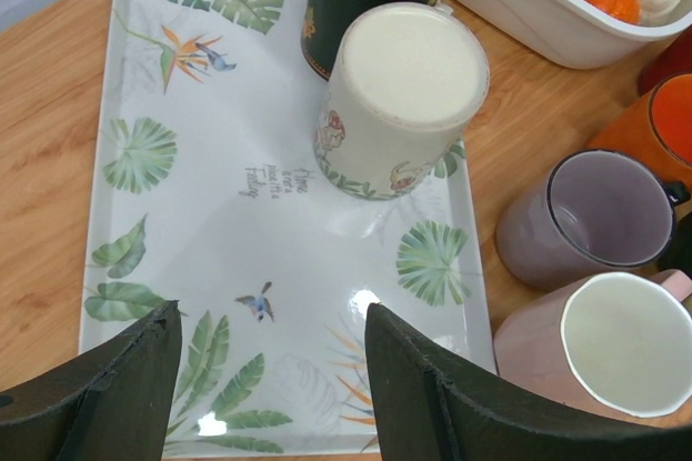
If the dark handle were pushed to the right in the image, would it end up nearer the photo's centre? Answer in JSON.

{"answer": "no"}

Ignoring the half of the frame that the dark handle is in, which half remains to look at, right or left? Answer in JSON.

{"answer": "left"}

